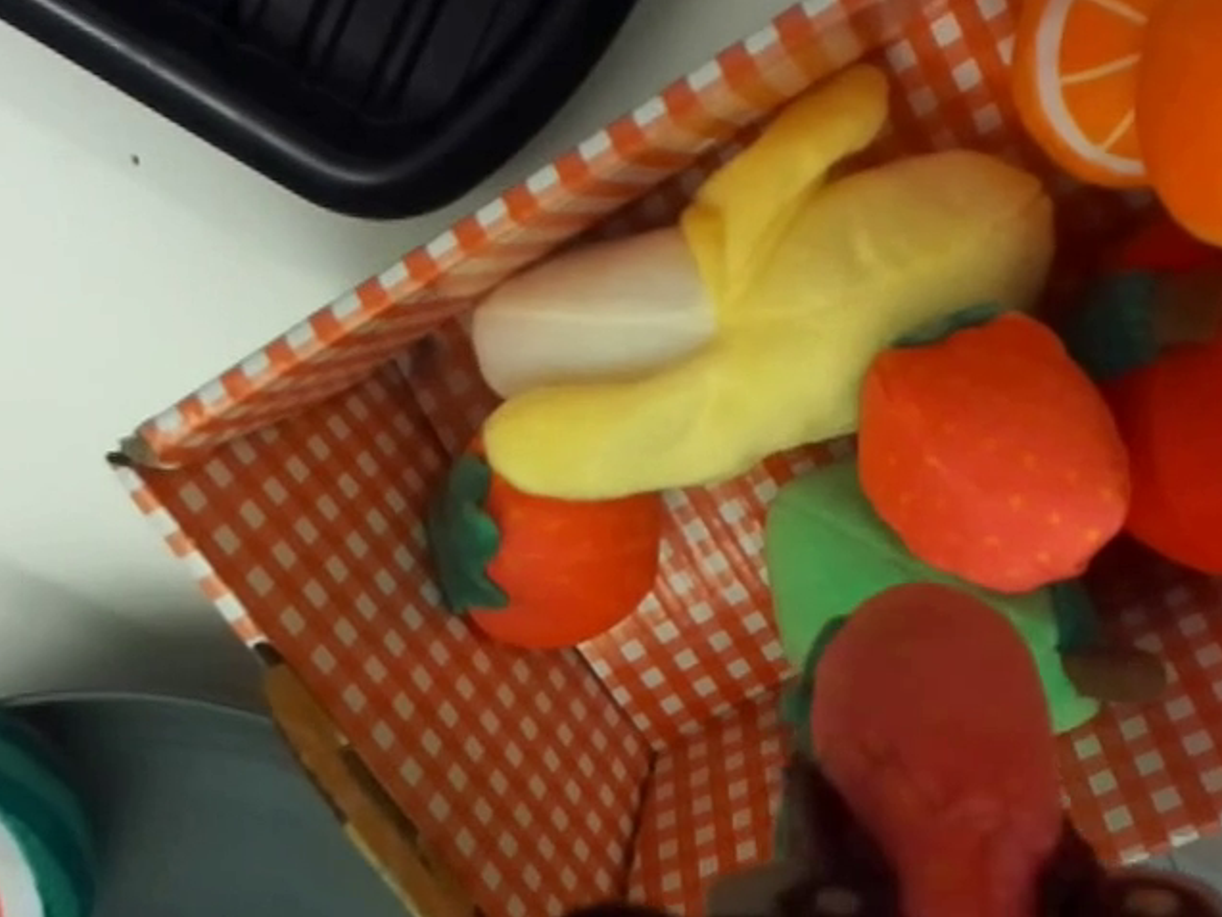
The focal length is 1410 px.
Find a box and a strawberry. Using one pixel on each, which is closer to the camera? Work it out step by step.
Box: pixel (432, 639), depth ~ 32.8 cm
Strawberry: pixel (990, 447), depth ~ 26.4 cm
Compare the depths: 26.4 < 32.8
Closer: strawberry
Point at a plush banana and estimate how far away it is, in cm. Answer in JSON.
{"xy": [797, 315], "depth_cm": 28.5}
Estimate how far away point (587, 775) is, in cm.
36.3
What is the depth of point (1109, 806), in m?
0.302
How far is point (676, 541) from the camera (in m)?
0.365
